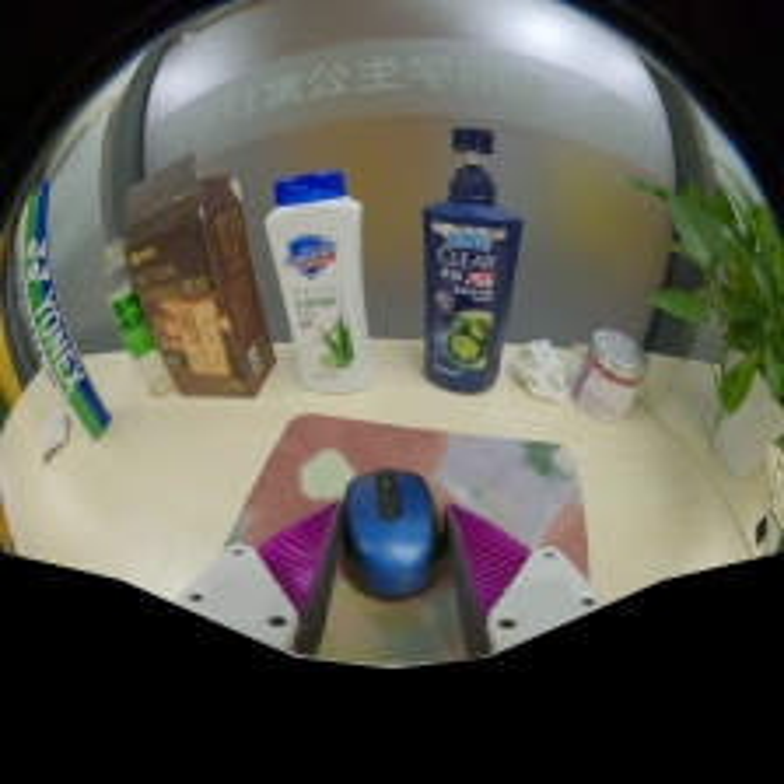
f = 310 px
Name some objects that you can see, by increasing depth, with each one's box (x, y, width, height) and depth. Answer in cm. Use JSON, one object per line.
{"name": "blue computer mouse", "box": [343, 469, 101, 129], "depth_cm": 13.4}
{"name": "brown cardboard box", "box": [126, 158, 150, 238], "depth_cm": 19.1}
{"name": "dark blue pump bottle", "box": [424, 130, 98, 262], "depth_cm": 20.1}
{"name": "white body wash bottle", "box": [266, 172, 108, 220], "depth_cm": 20.1}
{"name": "floral mouse pad", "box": [228, 413, 360, 252], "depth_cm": 21.0}
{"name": "small round tin can", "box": [574, 329, 74, 95], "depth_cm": 22.3}
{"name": "crumpled white tissue", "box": [511, 340, 59, 62], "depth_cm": 28.2}

